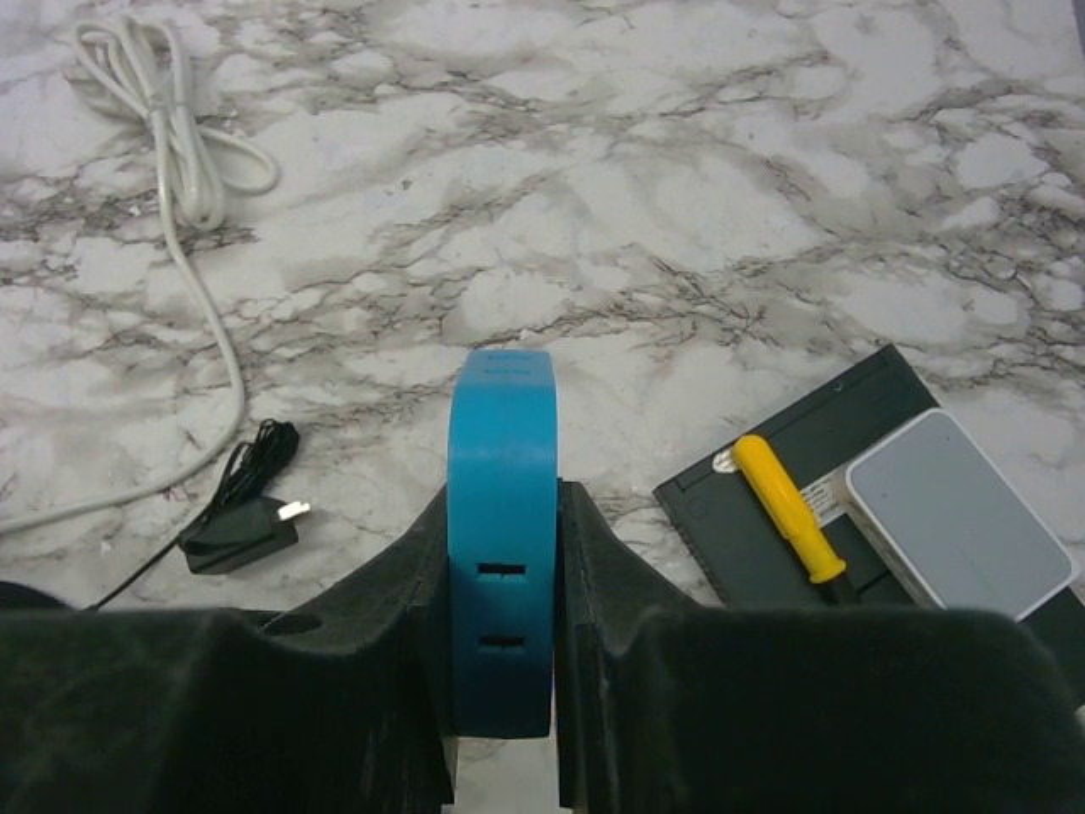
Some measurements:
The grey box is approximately 7.3 cm in width.
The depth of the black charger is 35.6 cm.
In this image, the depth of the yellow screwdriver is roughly 33.9 cm.
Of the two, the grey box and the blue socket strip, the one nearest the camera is the blue socket strip.
